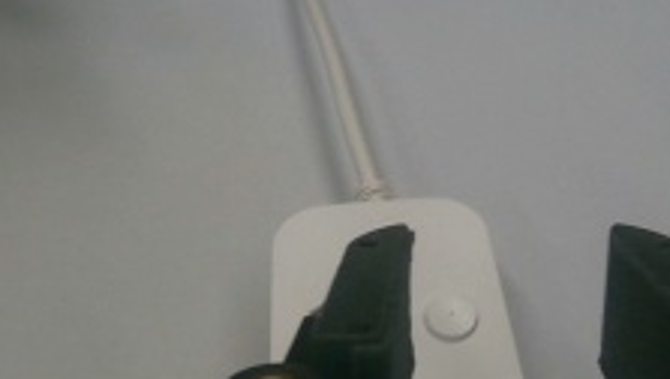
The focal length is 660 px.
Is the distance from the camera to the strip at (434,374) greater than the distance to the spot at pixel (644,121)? Nope
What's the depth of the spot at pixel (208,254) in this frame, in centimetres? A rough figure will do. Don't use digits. Twenty-four centimetres
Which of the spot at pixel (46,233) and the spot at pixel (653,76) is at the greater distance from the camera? The spot at pixel (653,76)
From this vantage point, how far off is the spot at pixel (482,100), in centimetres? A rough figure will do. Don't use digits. Thirty centimetres
